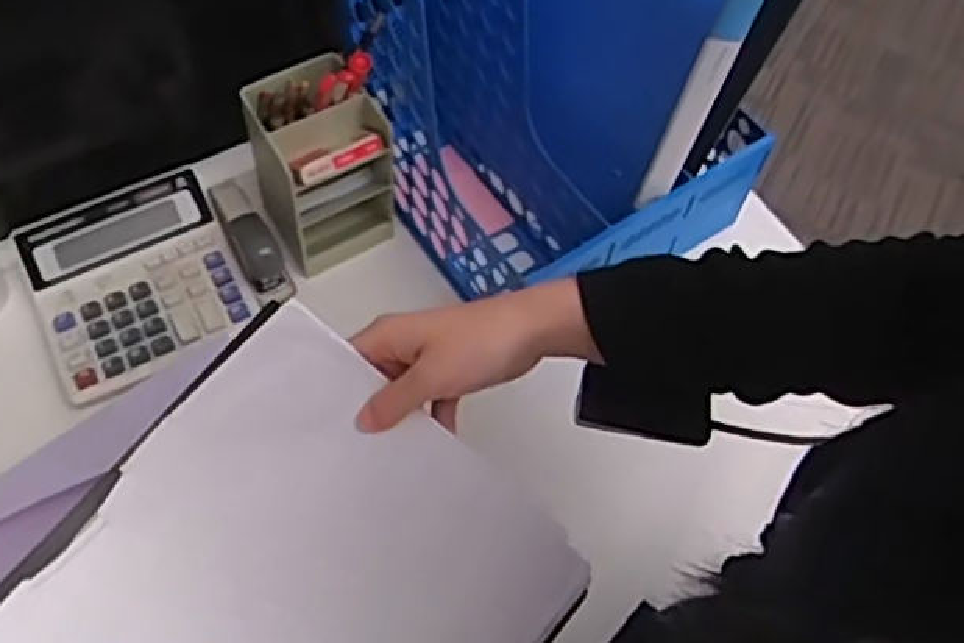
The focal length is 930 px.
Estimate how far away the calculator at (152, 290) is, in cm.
74.9
